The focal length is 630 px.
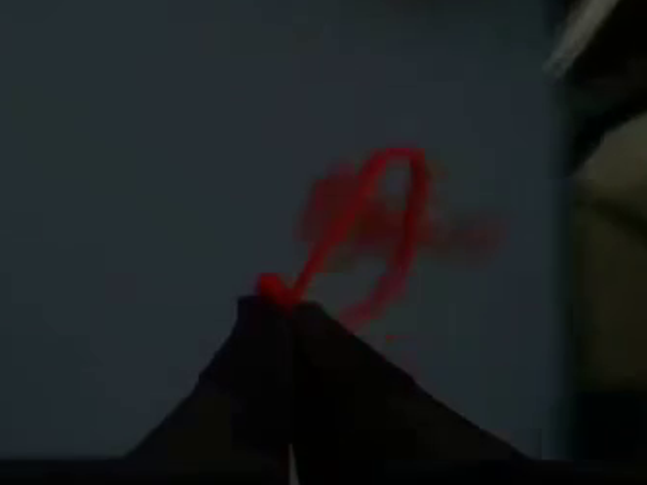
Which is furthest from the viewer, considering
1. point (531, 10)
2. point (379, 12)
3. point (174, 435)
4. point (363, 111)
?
point (531, 10)

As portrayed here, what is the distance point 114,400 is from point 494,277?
252 millimetres

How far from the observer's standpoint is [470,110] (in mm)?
459

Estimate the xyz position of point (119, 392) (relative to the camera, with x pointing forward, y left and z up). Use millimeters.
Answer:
(261, 87, -64)

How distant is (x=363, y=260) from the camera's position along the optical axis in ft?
1.181

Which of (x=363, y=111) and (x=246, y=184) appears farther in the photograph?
(x=363, y=111)

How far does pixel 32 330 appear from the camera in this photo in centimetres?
24.8

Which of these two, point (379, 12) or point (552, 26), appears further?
point (552, 26)

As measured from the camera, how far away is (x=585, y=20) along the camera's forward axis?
562mm

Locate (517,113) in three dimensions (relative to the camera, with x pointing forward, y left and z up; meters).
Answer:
(0.488, -0.141, 0.096)

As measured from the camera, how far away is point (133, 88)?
312 millimetres

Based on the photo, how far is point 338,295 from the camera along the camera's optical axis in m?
0.342

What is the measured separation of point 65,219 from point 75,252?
1.6 centimetres

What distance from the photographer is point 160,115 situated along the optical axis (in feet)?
1.036

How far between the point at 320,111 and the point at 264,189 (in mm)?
72

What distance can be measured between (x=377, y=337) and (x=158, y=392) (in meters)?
0.127

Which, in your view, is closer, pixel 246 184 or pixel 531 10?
pixel 246 184

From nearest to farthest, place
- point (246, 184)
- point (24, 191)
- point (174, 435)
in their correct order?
point (174, 435)
point (24, 191)
point (246, 184)

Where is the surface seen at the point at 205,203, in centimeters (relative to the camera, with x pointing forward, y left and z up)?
(31.4, 6.0, 2.0)

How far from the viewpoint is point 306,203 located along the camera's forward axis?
0.350 meters

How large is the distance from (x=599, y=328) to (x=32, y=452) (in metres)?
0.364

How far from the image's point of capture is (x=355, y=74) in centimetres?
40.6

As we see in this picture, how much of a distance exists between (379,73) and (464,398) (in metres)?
0.208
